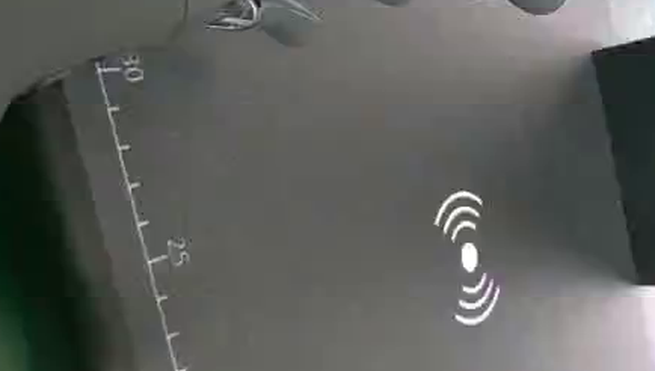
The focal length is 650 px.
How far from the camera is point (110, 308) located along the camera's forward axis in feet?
0.50

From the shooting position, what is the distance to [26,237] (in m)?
0.15

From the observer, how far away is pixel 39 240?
0.15 metres

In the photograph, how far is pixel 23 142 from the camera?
0.492 feet

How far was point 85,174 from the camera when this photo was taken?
149 millimetres

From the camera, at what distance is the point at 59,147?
14.9 cm

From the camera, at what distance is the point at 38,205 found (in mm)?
152

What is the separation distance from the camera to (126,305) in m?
0.15

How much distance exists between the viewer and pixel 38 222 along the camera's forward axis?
0.15 m
